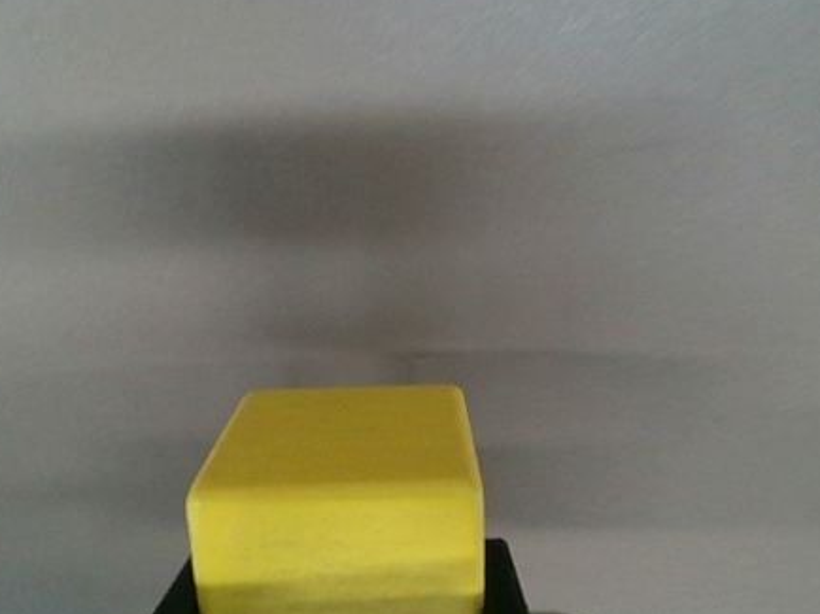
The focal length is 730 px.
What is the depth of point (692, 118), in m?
0.165
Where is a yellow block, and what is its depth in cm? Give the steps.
Position in the image: (333, 505)
Edges: (195, 564), (482, 555)
Span in the image = √((482 − 195)² + (564 − 555)²) = 287 px
Real span ≈ 4.9 cm
Depth = focal length × real span ÷ span in the image = 730 × 4.9 ÷ 287 = 12.5 cm
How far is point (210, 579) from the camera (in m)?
0.125
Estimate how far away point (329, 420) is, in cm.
15.2
